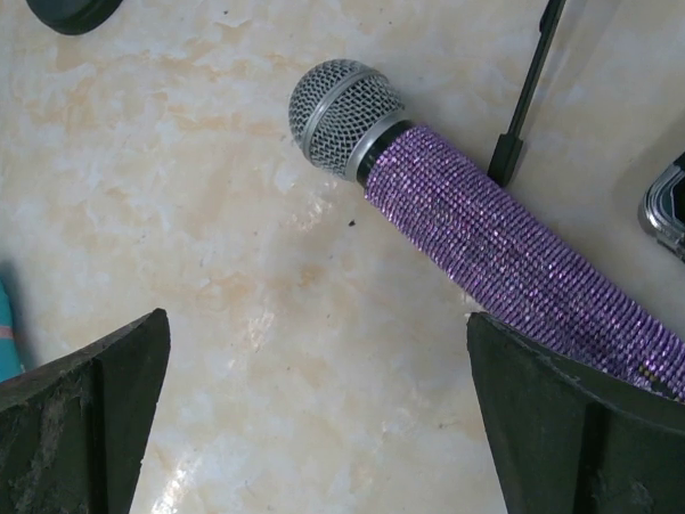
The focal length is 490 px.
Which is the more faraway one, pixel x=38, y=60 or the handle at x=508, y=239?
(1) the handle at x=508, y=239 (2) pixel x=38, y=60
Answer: 2
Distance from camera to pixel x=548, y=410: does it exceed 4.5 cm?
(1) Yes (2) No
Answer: 1
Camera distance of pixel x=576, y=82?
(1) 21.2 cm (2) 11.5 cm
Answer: 1
